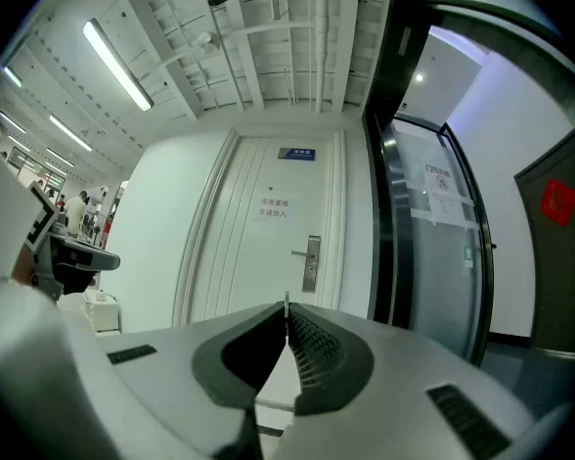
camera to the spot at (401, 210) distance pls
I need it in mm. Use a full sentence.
The spot at (401, 210) appears at a camera distance of 731 millimeters.
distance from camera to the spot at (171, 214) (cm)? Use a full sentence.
The range from the camera to the spot at (171, 214) is 103 centimeters.
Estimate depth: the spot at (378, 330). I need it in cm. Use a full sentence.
The distance between the lens and the spot at (378, 330) is 6 centimeters.
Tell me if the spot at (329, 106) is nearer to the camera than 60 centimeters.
No
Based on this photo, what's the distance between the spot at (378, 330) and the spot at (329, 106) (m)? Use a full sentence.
A straight line from the spot at (378, 330) to the spot at (329, 106) would be 2.14 meters long.
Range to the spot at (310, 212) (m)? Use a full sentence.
The spot at (310, 212) lies at roughly 1.00 meters from the camera.
